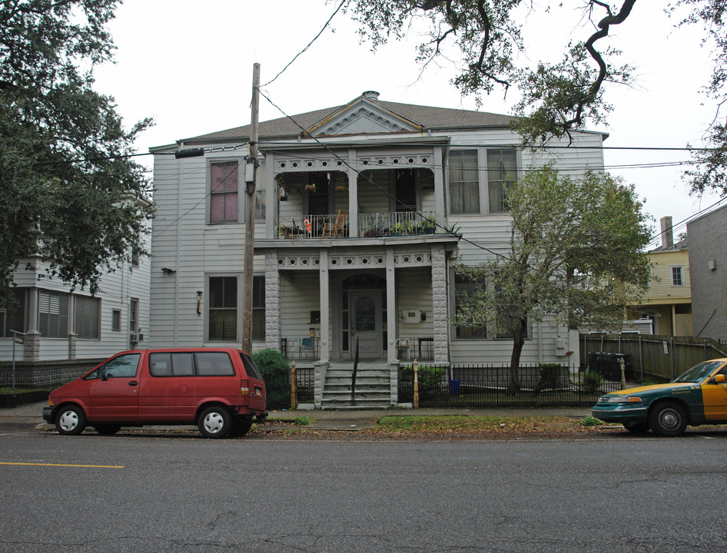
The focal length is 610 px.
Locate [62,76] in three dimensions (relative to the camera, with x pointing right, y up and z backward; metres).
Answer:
(-9.12, 6.07, -18.47)

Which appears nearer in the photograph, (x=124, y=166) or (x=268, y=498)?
(x=268, y=498)

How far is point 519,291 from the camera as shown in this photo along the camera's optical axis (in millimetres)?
15703

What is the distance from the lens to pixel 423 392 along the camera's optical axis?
1673 cm

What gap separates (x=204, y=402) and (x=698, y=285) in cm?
2558

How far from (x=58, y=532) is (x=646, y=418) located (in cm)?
989

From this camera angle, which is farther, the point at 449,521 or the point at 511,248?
the point at 511,248

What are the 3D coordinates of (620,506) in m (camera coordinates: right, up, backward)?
(2.50, -2.24, -5.92)

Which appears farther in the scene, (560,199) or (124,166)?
(124,166)

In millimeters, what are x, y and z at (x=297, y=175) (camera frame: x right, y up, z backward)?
(-2208, 3395, -20469)

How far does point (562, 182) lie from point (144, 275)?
22.7 meters

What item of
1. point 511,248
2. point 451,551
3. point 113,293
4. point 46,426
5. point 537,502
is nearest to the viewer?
point 451,551

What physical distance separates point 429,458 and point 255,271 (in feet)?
41.0

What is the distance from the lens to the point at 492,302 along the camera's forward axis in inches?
619

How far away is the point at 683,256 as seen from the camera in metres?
39.4

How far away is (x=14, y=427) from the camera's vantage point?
14.0m

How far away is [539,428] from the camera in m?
12.7

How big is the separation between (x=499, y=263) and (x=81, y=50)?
14447 mm

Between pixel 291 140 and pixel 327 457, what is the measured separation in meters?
13.5

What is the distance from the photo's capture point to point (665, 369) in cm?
2181

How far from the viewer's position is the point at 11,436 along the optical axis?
11992 millimetres

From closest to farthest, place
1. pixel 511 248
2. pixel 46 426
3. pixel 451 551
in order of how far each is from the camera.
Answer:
pixel 451 551 < pixel 46 426 < pixel 511 248

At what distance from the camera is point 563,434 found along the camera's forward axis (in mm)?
12109
